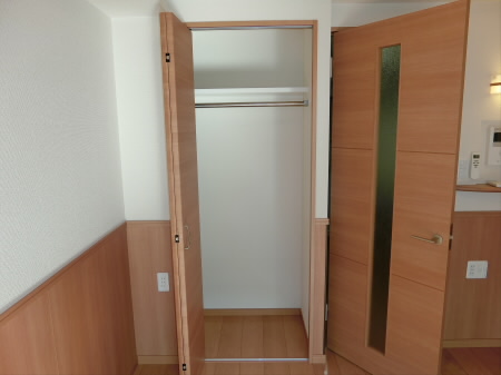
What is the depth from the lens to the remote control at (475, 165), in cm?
211.8
